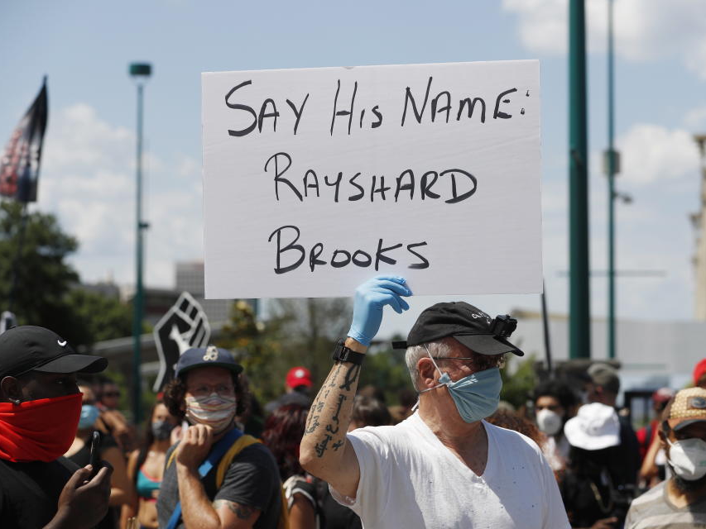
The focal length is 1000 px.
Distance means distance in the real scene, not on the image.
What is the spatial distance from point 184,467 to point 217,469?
14 cm

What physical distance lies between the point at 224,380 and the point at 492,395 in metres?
1.80

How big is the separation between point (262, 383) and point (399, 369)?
694 cm

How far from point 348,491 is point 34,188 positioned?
9.65m

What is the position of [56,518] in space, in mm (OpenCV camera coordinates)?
(-889, 764, 3018)

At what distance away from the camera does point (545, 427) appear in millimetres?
6764

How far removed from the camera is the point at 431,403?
3.18 metres

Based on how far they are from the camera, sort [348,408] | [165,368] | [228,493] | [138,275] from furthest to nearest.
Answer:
[138,275], [165,368], [228,493], [348,408]

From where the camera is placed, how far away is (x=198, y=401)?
4502 mm

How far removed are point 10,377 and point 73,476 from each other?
1.34 feet

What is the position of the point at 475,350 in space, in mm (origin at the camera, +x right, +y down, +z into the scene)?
(375, 263, 3065)

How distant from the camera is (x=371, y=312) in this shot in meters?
2.99

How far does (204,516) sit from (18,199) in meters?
8.59

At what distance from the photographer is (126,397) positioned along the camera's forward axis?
64831 millimetres

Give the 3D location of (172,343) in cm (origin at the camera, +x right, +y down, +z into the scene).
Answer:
(-162, 71, 905)

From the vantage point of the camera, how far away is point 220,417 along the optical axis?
4.44 metres

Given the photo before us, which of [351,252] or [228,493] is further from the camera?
[228,493]

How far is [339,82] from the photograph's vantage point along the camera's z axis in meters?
3.46

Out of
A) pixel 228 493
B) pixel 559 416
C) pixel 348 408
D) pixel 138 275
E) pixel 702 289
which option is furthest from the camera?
pixel 702 289

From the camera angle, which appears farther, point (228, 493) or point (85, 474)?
point (228, 493)

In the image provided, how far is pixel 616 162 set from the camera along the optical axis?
75.5ft

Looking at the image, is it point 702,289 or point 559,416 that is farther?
point 702,289

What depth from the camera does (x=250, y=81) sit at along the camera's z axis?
3.49 m
